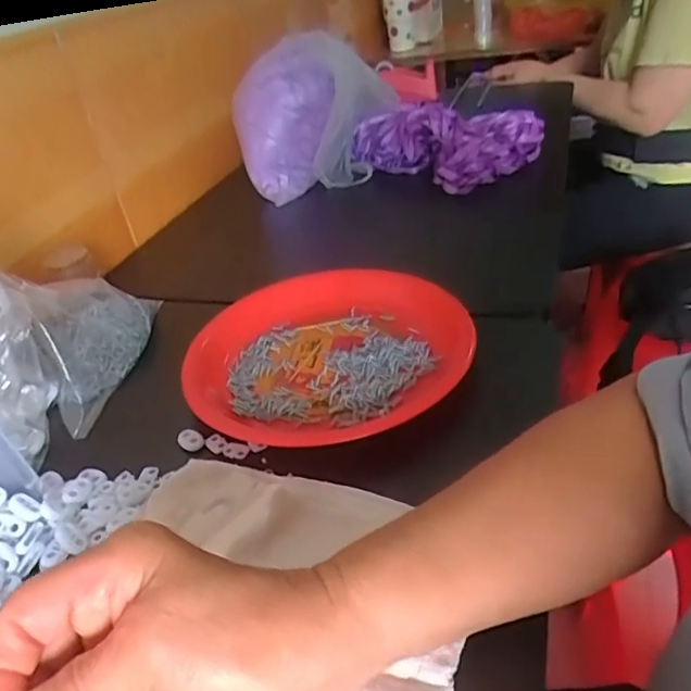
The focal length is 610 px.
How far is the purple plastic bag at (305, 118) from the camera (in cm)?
77.2
